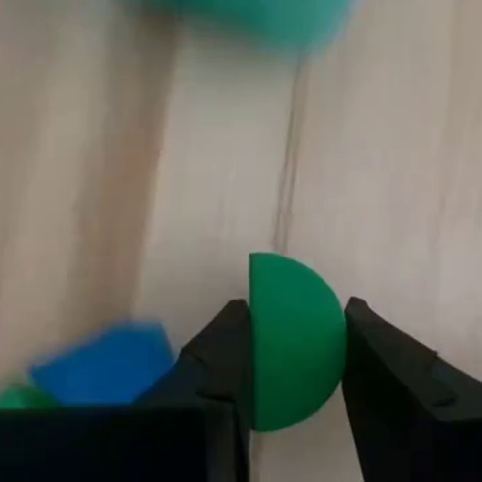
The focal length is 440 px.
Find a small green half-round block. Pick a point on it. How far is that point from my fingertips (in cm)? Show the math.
Where the fingertips would meet: pixel (301, 316), depth ≈ 10.9 cm
Small green half-round block: pixel (296, 309), depth ≈ 9.4 cm
Forward = object depth − fingertip depth = 9.4 − 10.9 = -1.5 cm
Right of the fingertips ≈ -0.2 cm
Down from the fingertips ≈ -0.4 cm
Total distance = √(forward² + right² + down²) = √((-1.5)² + (-0.2)² + (-0.4)²) = 1.6 cm
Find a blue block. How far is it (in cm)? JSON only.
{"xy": [113, 367], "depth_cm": 11.5}
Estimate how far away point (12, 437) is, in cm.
3.5
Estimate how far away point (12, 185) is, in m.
0.154
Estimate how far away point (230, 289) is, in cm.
14.2
